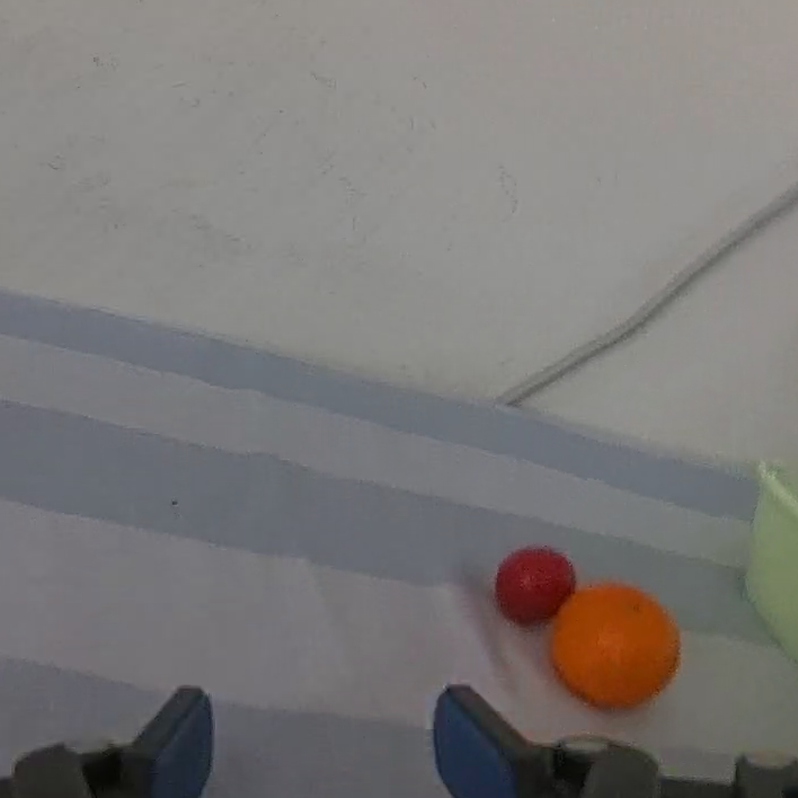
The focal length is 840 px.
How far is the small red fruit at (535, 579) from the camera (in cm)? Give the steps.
Physical size ≈ 2.5 cm
Endpoints: (502, 613), (561, 554)
Size in the image = √((561 − 502)² + (613 − 554)²) = 83 px
Depth = focal length × physical size ÷ size in the image = 840 × 2.5 ÷ 83 = 25.3 cm
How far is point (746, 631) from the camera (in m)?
0.301
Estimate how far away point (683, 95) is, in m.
0.361
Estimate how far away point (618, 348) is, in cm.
44.3
